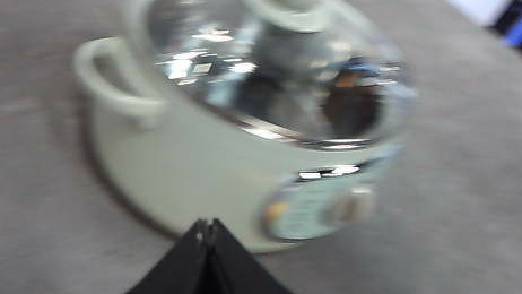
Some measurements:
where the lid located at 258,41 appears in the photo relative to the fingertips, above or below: above
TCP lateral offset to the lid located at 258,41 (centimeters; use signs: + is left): -4.0
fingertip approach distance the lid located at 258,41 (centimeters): 30.5
